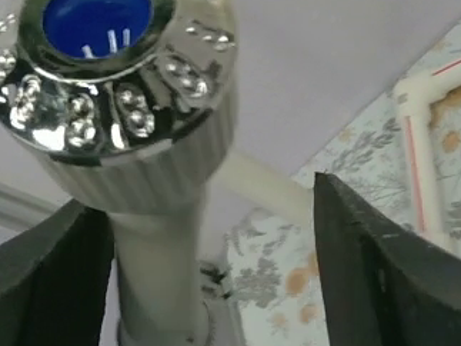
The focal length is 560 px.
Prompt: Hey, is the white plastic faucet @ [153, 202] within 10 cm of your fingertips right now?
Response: Yes.

